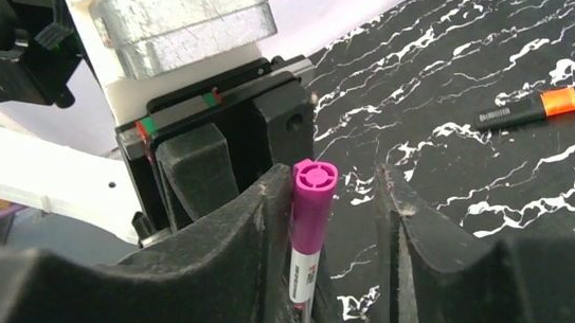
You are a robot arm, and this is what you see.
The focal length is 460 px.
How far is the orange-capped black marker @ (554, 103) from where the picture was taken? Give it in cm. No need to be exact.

Depth: 48 cm.

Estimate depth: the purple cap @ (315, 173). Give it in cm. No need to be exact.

Depth: 13 cm.

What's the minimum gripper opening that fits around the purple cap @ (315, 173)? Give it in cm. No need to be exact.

Around 1 cm across.

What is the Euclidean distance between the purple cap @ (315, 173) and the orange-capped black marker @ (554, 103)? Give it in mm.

It's about 413 mm.

